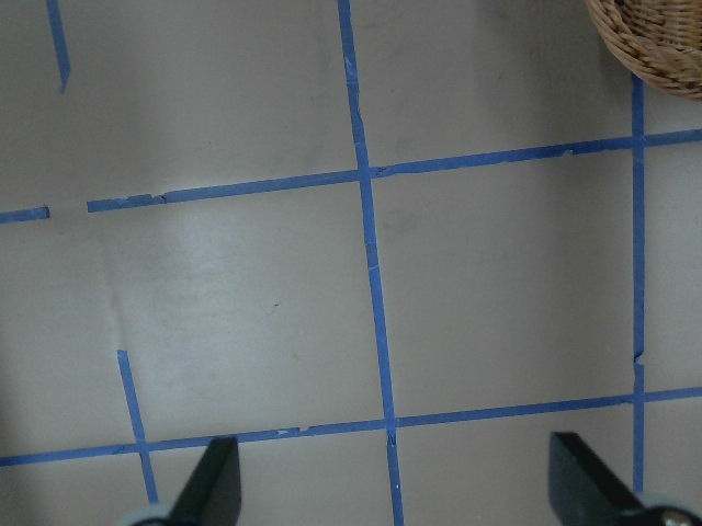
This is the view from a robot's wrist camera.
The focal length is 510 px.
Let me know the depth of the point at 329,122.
From the lens, the point at 329,122 is about 43.5 centimetres away.

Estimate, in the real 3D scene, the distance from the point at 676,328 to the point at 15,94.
The estimated distance from the point at 15,94 to the point at 676,328 is 62.1 centimetres.

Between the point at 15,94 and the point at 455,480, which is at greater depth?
As for the point at 15,94 and the point at 455,480, the farther away is the point at 455,480.

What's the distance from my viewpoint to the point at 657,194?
From the viewpoint of this photo, the point at 657,194 is 44.2 centimetres away.

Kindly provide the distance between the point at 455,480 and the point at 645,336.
The real-world distance between the point at 455,480 and the point at 645,336 is approximately 22.5 centimetres.

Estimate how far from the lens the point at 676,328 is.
Seen from the camera, the point at 676,328 lies at a depth of 46.6 centimetres.

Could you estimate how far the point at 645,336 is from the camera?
Measured from the camera, the point at 645,336 is 46.8 centimetres away.

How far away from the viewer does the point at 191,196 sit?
In camera coordinates, the point at 191,196 has a depth of 45.0 centimetres.

